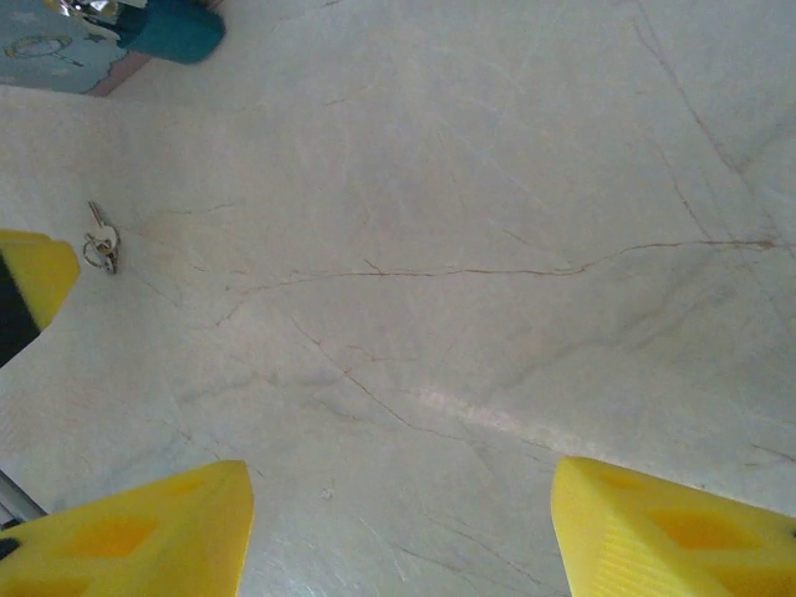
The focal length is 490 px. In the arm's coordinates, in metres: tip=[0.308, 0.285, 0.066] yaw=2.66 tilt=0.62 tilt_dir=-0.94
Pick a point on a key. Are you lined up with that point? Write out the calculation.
Key: pixel (103, 243)
Spot straight below the gripper: (503, 392)
Error right in the image ≈ -0.209 m
Error up in the image ≈ 0.035 m
Image right, in the arm's axes = (cos(yaw), sin(yaw)) = (cos(2.66), sin(2.66)) = (-0.886, 0.463)
Image up, in the arm's axes = (-sin(yaw), cos(yaw)) = (-0.463, -0.886)
Move = error right × image right + error up × image up = -0.209 × (-0.886, 0.463) + 0.035 × (-0.463, -0.886) = (0.169, -0.128) m
Goal = tip + move = (0.308, 0.285) + (0.169, -0.128) = (0.477, 0.157) m
Distance to move = √(0.169² + (-0.128)²) = 0.212 m
Lined up (within 0.02 m)? 0.212 ≥ 0.02, so no
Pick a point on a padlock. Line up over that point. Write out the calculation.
Padlock: pixel (175, 30)
Spot straight below the gripper: (503, 392)
Error right in the image ≈ -0.105 m
Error up in the image ≈ 0.108 m
Image right, in the arm's axes = (cos(yaw), sin(yaw)) = (cos(2.66), sin(2.66)) = (-0.886, 0.463)
Image up, in the arm's axes = (-sin(yaw), cos(yaw)) = (-0.463, -0.886)
Move = error right × image right + error up × image up = -0.105 × (-0.886, 0.463) + 0.108 × (-0.463, -0.886) = (0.043, -0.144) m
Goal = tip + move = (0.308, 0.285) + (0.043, -0.144) = (0.351, 0.141) m
Distance to move = √(0.043² + (-0.144)²) = 0.150 m
Lined up before moving (within 0.02 m)? 0.150 ≥ 0.02, so no
